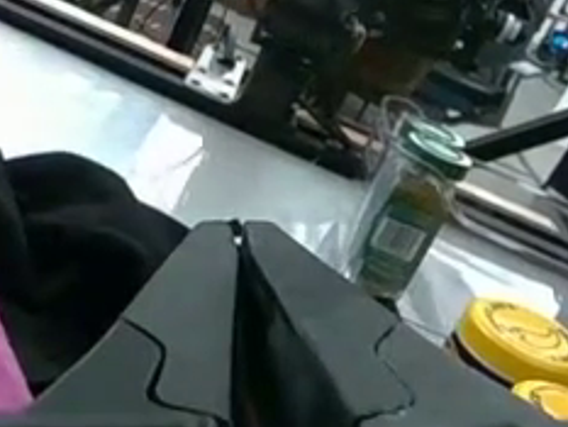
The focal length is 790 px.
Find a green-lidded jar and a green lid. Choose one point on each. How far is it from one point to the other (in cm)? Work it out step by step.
Green-lidded jar: at (410, 201), depth: about 51.9 cm
Green lid: at (425, 150), depth: about 51.4 cm
Gap across the image: about 3.5 cm
Depth gap = 51.9 - 51.4 = 0.5 cm
Straight-line distance = sqrt(gap across the image^2 + depth gap^2) = sqrt(3.5^2 + 0.5^2) = 3.5 cm
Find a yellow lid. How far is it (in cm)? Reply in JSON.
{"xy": [513, 337], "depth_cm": 29.9}
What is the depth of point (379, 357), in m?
0.066
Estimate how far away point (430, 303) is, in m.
0.570
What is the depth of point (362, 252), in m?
0.538
